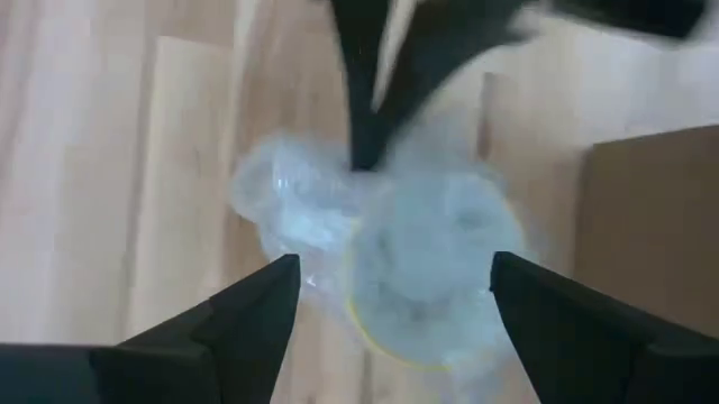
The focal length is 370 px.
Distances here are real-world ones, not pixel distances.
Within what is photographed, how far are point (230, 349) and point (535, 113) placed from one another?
0.963ft

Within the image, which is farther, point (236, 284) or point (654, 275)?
point (654, 275)

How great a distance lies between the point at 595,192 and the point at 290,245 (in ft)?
0.748

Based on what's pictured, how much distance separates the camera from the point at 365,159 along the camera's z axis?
0.551 ft

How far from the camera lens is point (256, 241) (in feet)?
0.783

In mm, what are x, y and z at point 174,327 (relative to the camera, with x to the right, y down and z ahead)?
(-32, 21, 62)

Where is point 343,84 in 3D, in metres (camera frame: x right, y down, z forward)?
(-0.012, -0.082, 0.251)

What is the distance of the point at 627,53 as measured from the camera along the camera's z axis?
30.9 centimetres

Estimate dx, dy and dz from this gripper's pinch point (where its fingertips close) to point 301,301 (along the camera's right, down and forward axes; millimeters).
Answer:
(-50, 48, 137)

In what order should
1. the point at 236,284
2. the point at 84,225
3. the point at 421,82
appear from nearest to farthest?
the point at 236,284 → the point at 421,82 → the point at 84,225

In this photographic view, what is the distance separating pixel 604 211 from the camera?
261 millimetres

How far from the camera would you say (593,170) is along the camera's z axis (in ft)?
0.914

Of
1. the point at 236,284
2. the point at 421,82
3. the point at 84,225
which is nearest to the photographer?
the point at 236,284

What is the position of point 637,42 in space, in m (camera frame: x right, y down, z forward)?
(0.241, -0.140, 0.313)

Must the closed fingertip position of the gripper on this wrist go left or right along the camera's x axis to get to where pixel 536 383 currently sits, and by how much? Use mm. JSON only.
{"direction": "right", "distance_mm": 31}

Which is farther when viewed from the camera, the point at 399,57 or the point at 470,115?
the point at 470,115

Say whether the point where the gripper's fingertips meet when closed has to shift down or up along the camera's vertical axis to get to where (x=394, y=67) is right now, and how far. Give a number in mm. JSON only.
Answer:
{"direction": "up", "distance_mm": 73}

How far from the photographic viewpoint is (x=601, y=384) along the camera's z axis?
6.5 centimetres

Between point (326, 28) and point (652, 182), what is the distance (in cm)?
23.4

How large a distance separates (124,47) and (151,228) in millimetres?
112

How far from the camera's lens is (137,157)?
22.2 centimetres

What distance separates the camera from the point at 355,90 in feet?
0.489

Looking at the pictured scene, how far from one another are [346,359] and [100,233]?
17.6 cm

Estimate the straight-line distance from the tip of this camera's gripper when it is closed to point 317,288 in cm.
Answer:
14.5

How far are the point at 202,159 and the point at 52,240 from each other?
97 mm

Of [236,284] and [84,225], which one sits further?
[84,225]

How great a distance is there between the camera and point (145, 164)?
223mm
